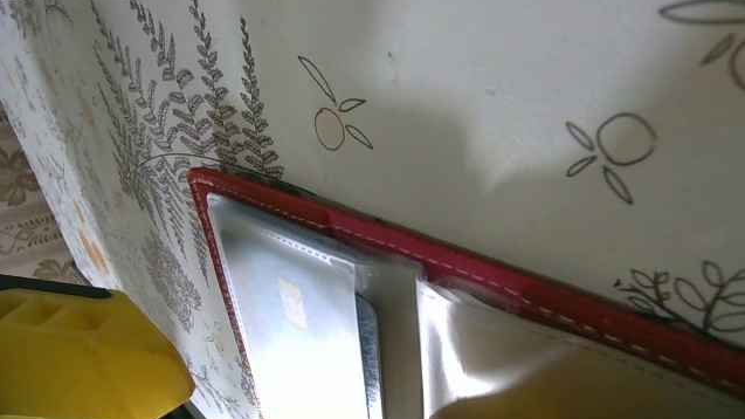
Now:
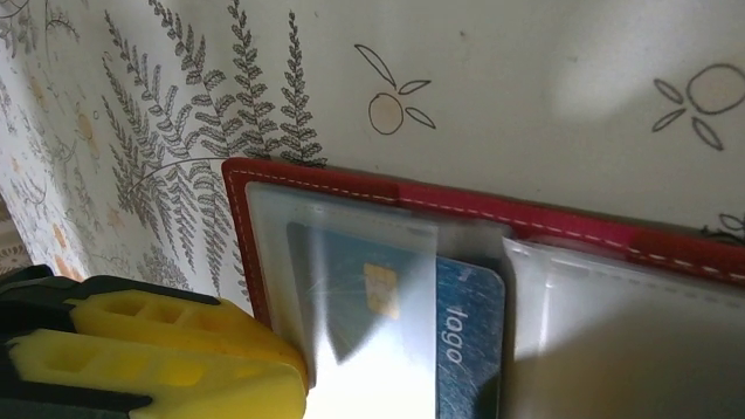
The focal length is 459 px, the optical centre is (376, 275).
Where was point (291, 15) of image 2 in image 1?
[242, 21]
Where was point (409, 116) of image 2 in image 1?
[349, 134]
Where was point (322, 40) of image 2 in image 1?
[270, 49]
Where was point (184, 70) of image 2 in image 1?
[159, 66]
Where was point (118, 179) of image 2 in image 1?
[118, 164]
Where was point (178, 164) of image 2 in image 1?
[164, 156]
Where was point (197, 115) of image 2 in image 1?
[174, 111]
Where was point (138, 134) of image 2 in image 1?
[129, 123]
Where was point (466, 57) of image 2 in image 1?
[394, 80]
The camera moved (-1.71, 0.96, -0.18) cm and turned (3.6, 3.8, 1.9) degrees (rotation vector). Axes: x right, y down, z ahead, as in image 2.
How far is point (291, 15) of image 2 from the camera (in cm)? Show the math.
Match in image 1: (242, 21)
Lens distortion: small
Without the rotation = (242, 21) rotated by (-3.6, -3.8, -1.9) degrees = (205, 57)
Shift in x = 205 - 291 = -86 px
Pixels from centre = 205 - 376 = -171 px
Depth = (focal length * move right - pixels from centre * move ahead) / shift = (459 * (-1.71) - (-171) * (-0.18)) / (-86) = (-784.89 - 30.78) / (-86) = -815.67 / (-86) = 9.5 cm
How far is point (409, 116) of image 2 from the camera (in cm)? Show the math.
Match in image 1: (349, 134)
Lens distortion: small
Without the rotation = (349, 134) rotated by (-3.6, -3.8, -1.9) degrees = (315, 166)
Shift in x = 315 - 409 = -94 px
Pixels from centre = 315 - 376 = -61 px
Depth = (focal length * move right - pixels from centre * move ahead) / shift = (459 * (-1.71) - (-61) * (-0.18)) / (-94) = (-784.89 - 10.98) / (-94) = -795.87 / (-94) = 8.5 cm
